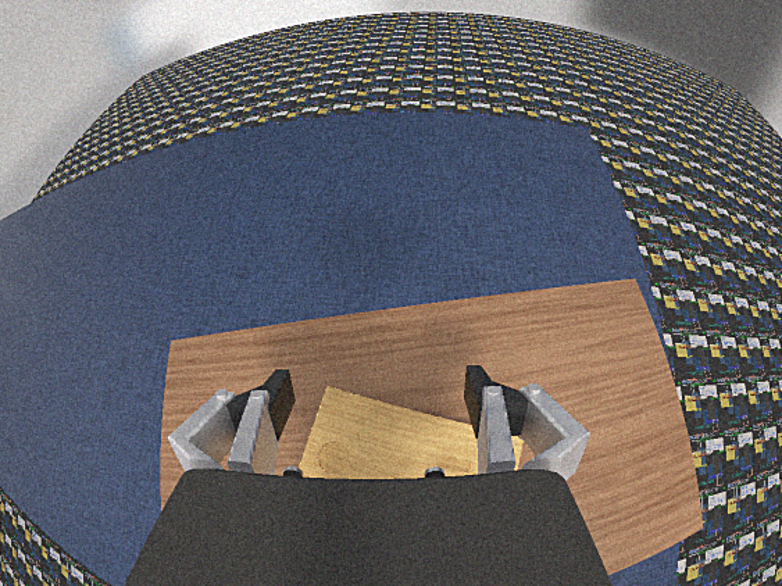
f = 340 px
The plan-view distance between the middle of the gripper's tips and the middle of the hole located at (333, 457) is 51 millimetres.
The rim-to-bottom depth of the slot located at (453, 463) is 4 millimetres.
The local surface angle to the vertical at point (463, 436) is 90 deg.
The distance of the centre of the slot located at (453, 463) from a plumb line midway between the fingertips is 47 millimetres.
